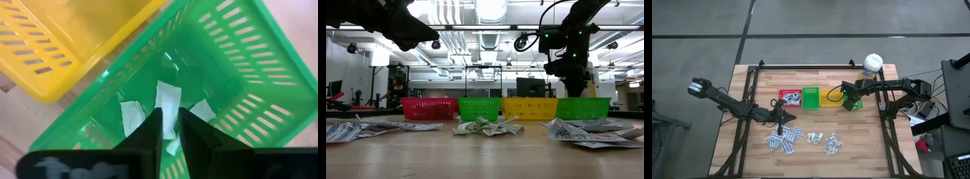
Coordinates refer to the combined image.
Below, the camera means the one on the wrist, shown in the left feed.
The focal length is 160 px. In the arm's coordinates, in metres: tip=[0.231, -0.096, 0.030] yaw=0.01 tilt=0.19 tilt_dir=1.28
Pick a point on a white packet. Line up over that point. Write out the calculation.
White packet: at (167, 107)
Spot straight below the gripper: (167, 102)
Offset right in the image ≈ 0.000 m
Offset up in the image ≈ -0.005 m
Image right, in the arm's axes = (cos(yaw), sin(yaw)) = (cos(0.01), sin(0.01)) = (1.000, 0.010)
Image up, in the arm's axes = (-sin(yaw), cos(yaw)) = (-0.010, 1.000)
Move = offset right × image right + offset up × image up = 0.000 × (1.000, 0.010) + (-0.005) × (-0.010, 1.000) = (0.000, -0.005) m
Goal = tip + move = (0.231, -0.096) + (0.000, -0.005) = (0.231, -0.101) m
Length of the move = √(0.000² + (-0.005)²) = 0.005 m
Lined up before the move (within 0.02 m)? 0.005 < 0.02, so yes
